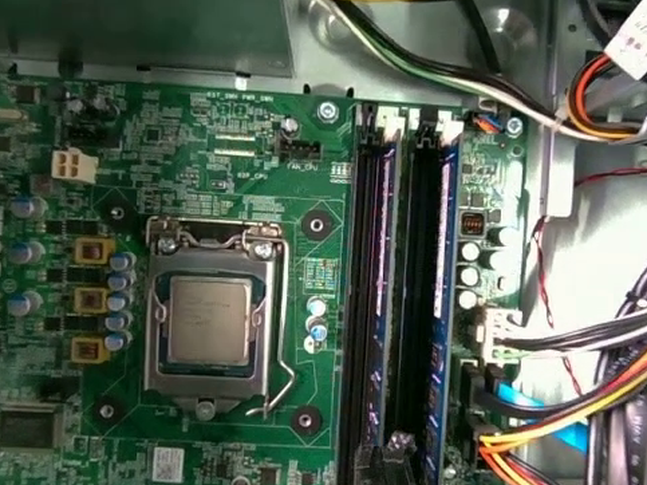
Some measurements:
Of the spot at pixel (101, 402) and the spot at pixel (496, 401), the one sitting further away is the spot at pixel (101, 402).
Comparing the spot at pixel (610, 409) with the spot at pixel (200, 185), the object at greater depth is the spot at pixel (200, 185).
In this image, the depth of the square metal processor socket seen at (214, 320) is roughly 197mm.
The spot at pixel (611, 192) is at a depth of 220mm.
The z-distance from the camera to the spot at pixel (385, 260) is 189mm.
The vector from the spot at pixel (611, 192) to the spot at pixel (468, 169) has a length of 69mm.
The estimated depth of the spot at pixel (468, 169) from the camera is 205mm.
